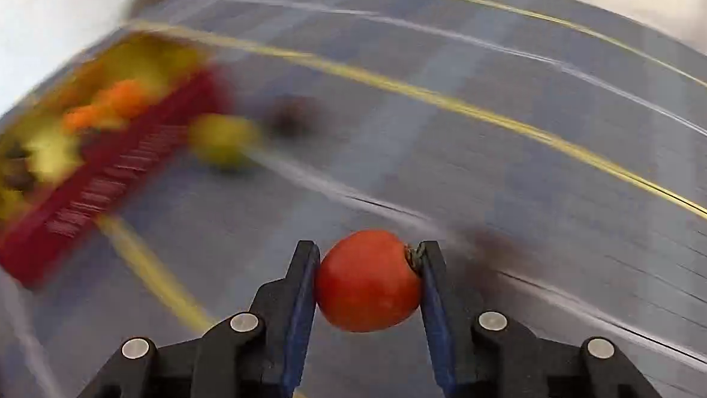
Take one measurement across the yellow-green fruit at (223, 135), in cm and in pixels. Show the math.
Physical span ≈ 3.4 cm
Opposite edges: (213, 166), (231, 115)
Span in the image = √((231 − 213)² + (166 − 115)²) = 54 px
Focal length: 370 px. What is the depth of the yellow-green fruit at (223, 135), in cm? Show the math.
Depth = focal length × physical span ÷ span in the image = 370 × 3.4 ÷ 54 = 23.3 cm
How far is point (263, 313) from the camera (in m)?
0.080
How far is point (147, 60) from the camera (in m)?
0.350
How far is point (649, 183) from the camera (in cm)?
19.9
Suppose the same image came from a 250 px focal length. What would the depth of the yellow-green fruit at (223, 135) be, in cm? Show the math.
Depth = focal length × physical span ÷ span in the image = 250 × 3.4 ÷ 54 = 15.7 cm
